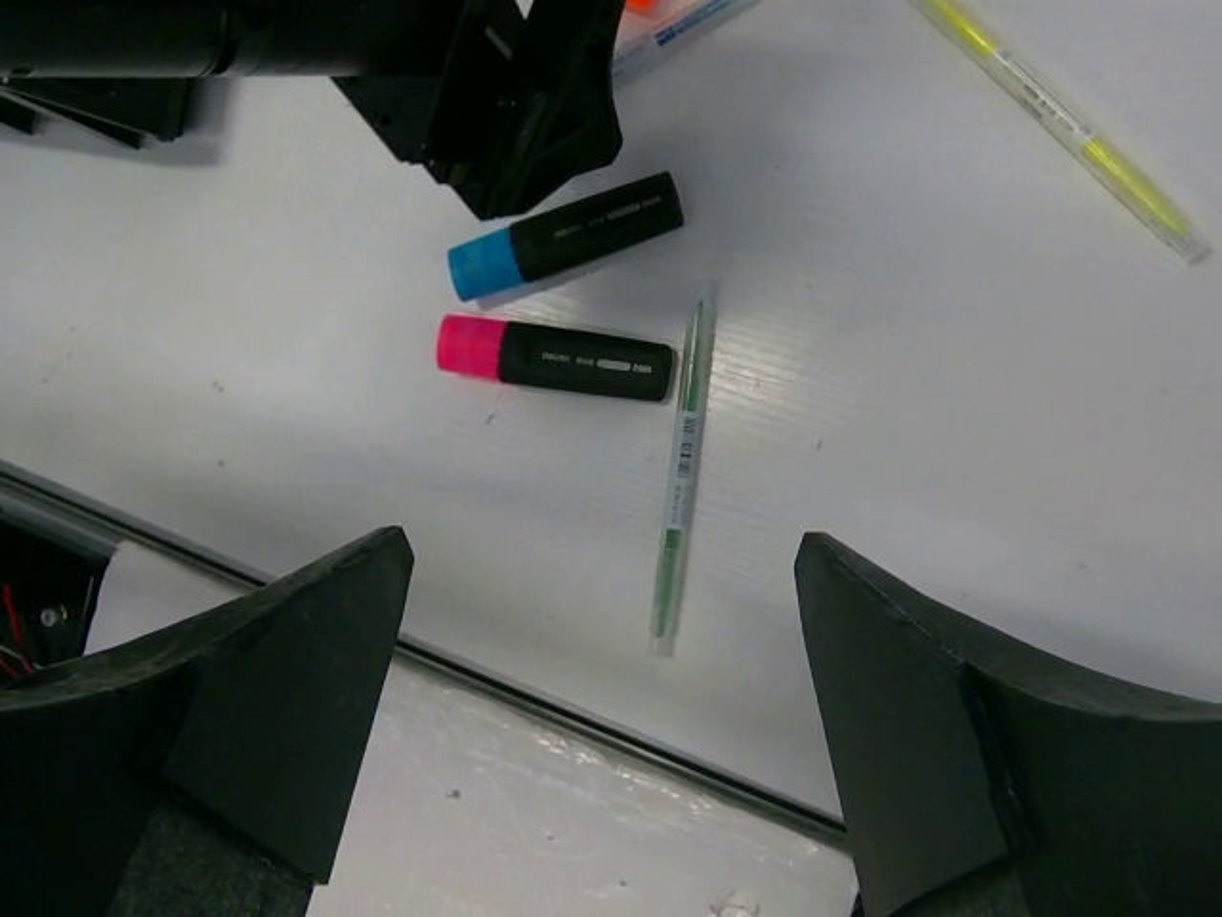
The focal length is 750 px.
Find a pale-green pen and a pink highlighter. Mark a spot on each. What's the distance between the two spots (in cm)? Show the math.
Pale-green pen: pixel (678, 469), depth ≈ 30.7 cm
Pink highlighter: pixel (556, 356), depth ≈ 31.4 cm
Difference across the image ≈ 6.9 cm
Depth difference = 31.4 - 30.7 = 0.7 cm
Straight-line distance = sqrt(difference across the image^2 + depth difference^2) = sqrt(6.9^2 + 0.7^2) = 6.9 cm
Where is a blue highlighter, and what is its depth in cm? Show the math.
Position in the image: (568, 237)
Opposite edges: (451, 280), (679, 198)
Size in pixels = sqrt((679 - 451)^2 + (280 - 198)^2) = 242 px
Actual size ≈ 10.6 cm
Distance = focal length * actual size / size in pixels = 750 * 10.6 / 242 = 32.9 cm
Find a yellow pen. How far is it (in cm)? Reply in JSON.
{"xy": [1060, 125], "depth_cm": 26.7}
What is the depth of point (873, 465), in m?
0.286
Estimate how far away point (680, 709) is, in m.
0.307
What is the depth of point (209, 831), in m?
0.081
